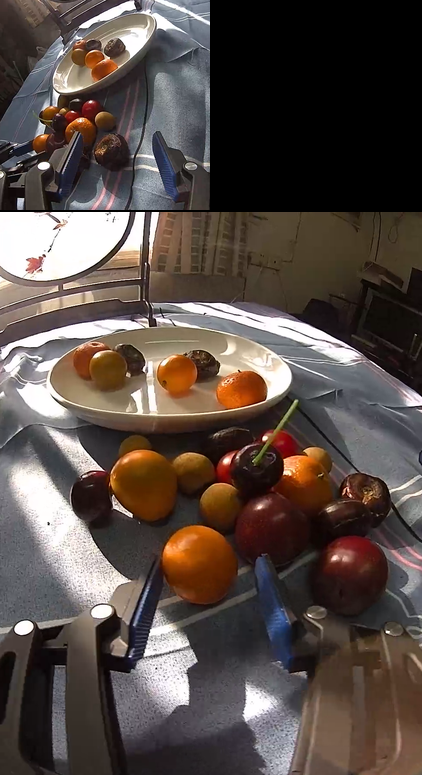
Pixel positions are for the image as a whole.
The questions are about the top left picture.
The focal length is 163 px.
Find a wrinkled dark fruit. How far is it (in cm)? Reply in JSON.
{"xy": [111, 151], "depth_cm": 16.3}
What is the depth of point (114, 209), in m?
0.128
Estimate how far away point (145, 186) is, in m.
0.123
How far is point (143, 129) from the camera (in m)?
0.188
